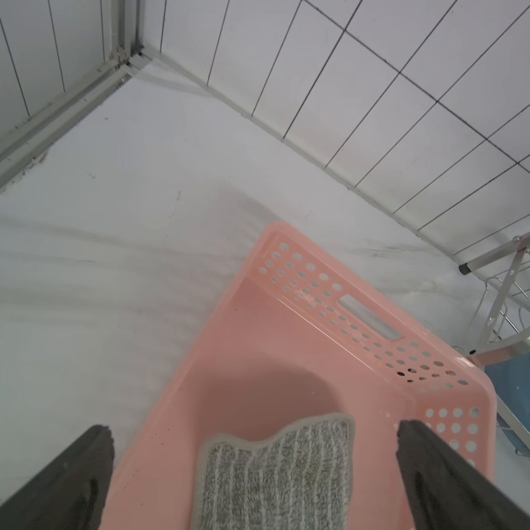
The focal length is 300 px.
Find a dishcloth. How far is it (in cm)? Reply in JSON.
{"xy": [276, 482], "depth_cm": 23.2}
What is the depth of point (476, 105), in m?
0.335
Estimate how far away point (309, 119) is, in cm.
40.9
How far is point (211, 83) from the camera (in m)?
0.423
